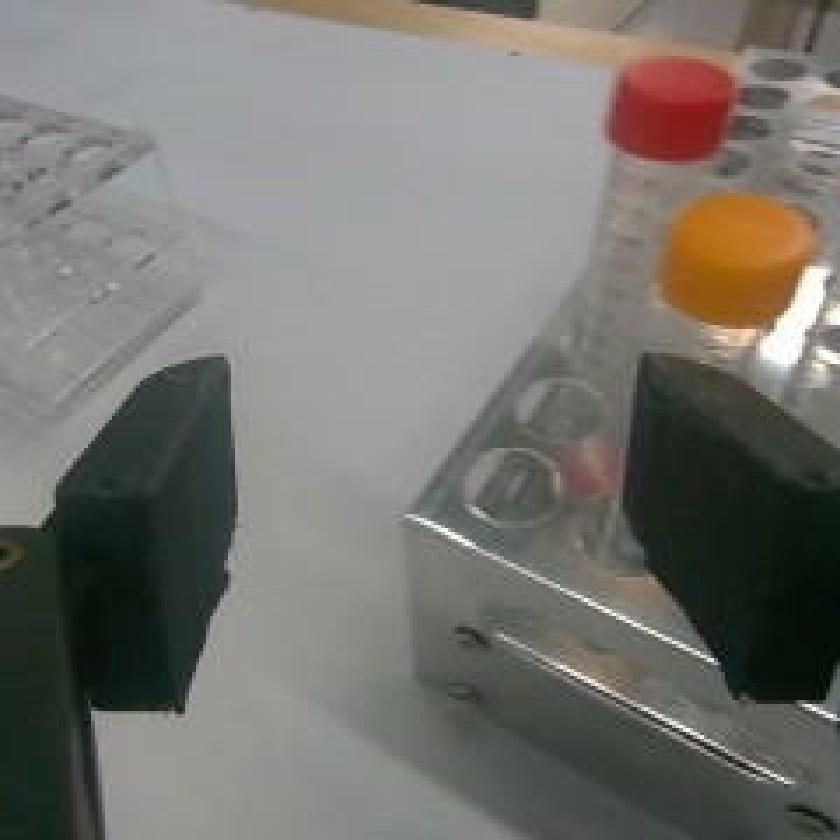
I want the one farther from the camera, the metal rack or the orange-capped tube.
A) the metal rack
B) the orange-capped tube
A
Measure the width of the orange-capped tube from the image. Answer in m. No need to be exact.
0.02 m
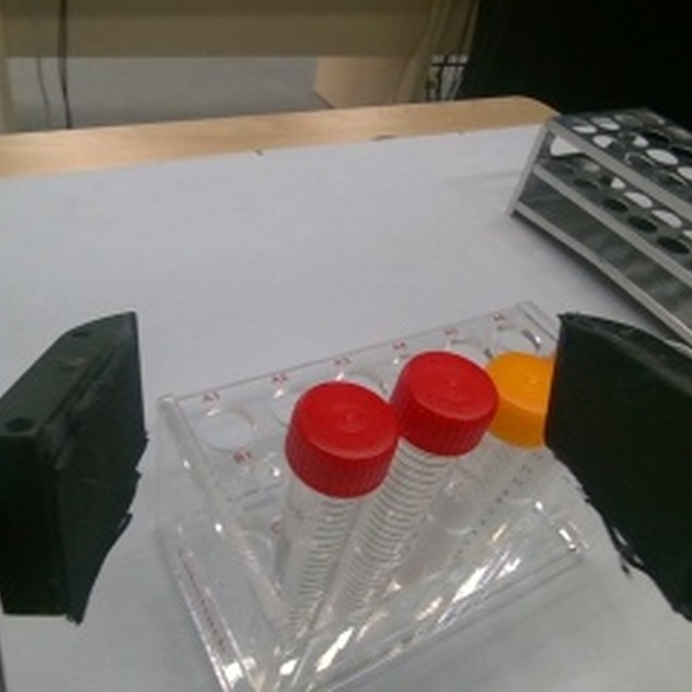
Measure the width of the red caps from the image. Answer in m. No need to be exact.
0.02 m
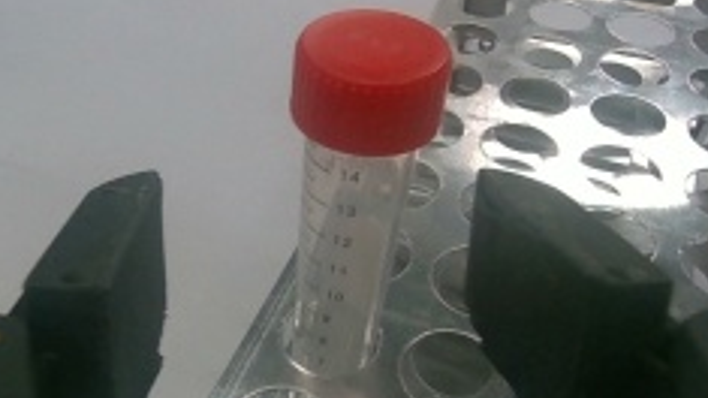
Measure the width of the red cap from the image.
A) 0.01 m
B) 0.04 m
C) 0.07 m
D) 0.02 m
D
